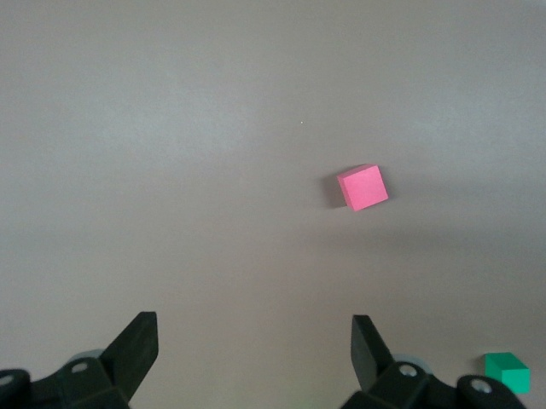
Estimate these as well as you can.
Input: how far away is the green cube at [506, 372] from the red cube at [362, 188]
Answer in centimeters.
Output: 43.8 cm.
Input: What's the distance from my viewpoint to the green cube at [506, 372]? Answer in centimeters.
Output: 59.7 cm.
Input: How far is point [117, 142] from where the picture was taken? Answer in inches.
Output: 23.4 in.
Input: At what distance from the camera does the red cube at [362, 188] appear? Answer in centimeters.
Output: 53.8 cm.
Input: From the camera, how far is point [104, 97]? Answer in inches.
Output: 22.8 in.
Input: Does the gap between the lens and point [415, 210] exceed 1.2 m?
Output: No.
